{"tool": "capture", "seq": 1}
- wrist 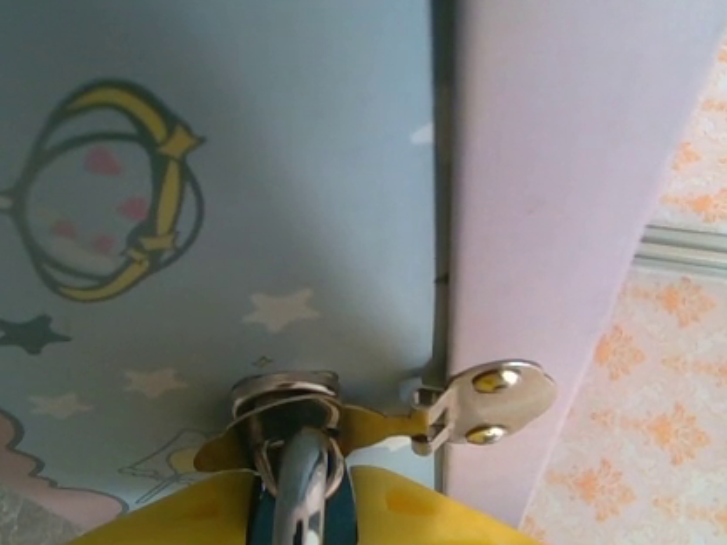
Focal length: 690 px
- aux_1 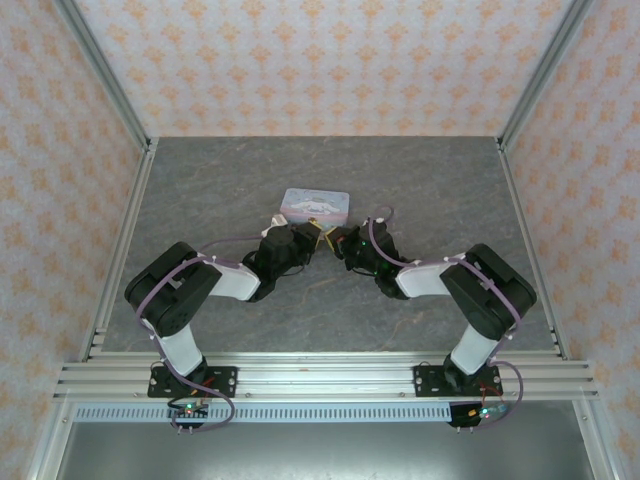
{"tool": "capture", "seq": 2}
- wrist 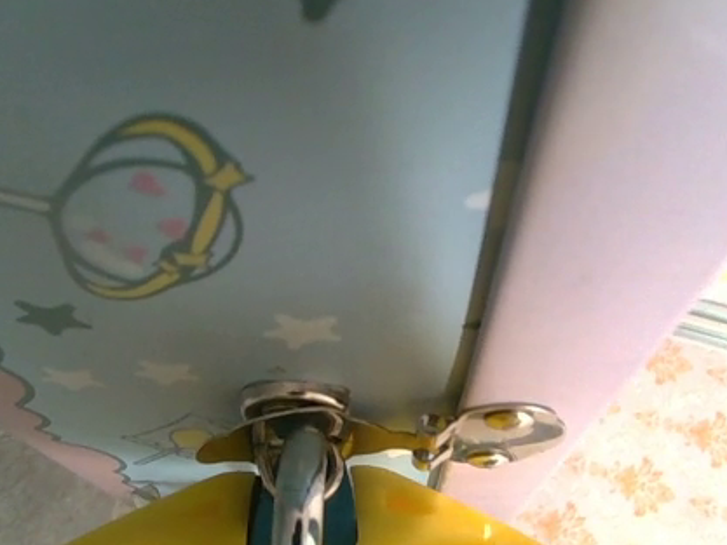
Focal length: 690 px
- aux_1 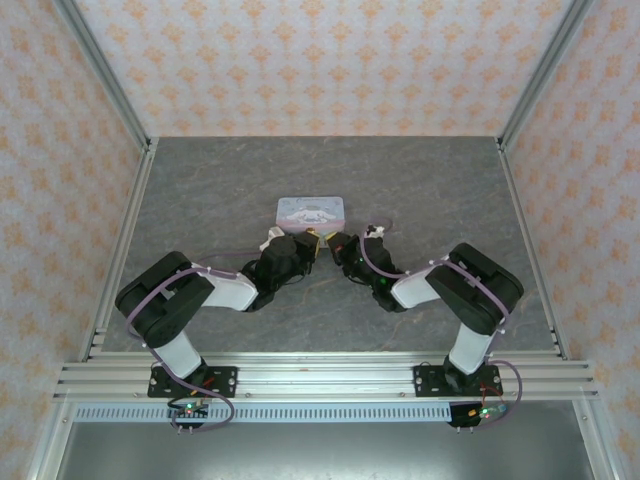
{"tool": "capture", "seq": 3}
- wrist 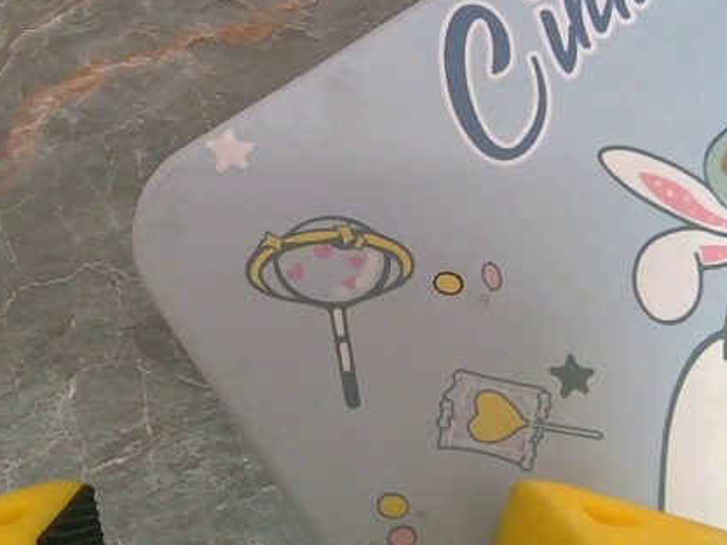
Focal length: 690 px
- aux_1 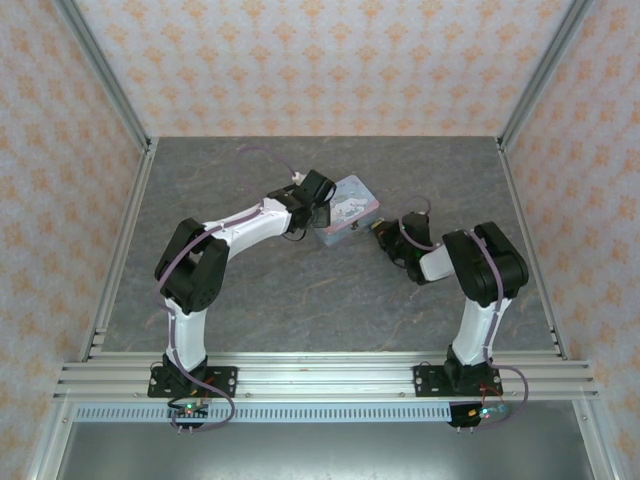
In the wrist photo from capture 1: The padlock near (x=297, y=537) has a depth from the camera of 6.3 centimetres.
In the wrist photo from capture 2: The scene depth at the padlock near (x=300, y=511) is 6.5 centimetres.
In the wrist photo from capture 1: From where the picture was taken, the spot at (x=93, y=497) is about 9.7 centimetres away.
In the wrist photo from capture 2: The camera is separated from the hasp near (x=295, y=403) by 7.9 centimetres.
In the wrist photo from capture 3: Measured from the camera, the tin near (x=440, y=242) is 9.6 centimetres away.
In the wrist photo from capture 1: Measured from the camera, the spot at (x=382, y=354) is 7.3 centimetres away.
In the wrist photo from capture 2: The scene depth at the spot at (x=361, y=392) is 7.8 centimetres.
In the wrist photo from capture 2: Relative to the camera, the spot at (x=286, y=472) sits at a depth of 6.8 centimetres.
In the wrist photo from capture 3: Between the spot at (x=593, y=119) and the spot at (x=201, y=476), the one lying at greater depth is the spot at (x=201, y=476).
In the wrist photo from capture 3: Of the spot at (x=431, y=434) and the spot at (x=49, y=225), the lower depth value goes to the spot at (x=431, y=434).
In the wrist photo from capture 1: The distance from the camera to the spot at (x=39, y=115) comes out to 4.2 centimetres.
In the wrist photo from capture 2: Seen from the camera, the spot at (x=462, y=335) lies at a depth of 6.8 centimetres.
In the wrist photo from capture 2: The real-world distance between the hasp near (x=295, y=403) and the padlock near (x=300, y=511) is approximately 1.6 centimetres.
